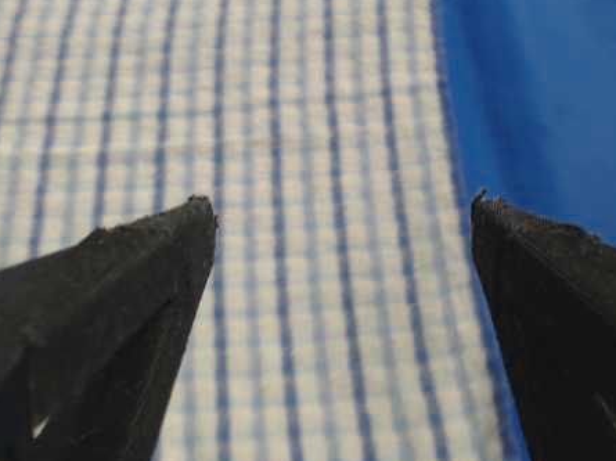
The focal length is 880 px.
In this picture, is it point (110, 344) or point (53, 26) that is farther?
point (53, 26)

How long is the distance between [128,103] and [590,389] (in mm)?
339

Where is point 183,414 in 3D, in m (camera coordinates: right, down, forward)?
(-0.047, 0.069, 0.338)

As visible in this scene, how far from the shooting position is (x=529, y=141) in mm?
384

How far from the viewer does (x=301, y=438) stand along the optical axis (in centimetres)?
33.1

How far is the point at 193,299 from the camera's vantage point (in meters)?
0.153

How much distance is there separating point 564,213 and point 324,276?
103 millimetres

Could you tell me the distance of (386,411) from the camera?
1.097ft

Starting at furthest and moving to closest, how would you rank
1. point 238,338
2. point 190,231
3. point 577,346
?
point 238,338, point 190,231, point 577,346

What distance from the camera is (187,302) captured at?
15.0cm

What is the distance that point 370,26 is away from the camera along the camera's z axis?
42.6 centimetres

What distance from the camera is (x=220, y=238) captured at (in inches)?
14.69

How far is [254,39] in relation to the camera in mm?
427

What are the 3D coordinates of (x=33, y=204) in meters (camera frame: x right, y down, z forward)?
(-0.119, -0.012, 0.386)

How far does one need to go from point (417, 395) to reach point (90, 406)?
0.220 metres

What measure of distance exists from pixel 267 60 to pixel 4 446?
13.52 inches

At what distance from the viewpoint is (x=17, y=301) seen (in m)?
0.107

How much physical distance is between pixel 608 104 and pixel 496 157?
0.059m

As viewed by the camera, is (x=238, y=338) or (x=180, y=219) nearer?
(x=180, y=219)

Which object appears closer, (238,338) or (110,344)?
(110,344)

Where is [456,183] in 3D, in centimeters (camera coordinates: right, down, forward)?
(6.4, -2.0, 37.9)

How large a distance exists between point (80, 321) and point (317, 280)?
260mm

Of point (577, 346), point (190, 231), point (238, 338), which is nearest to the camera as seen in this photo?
point (577, 346)
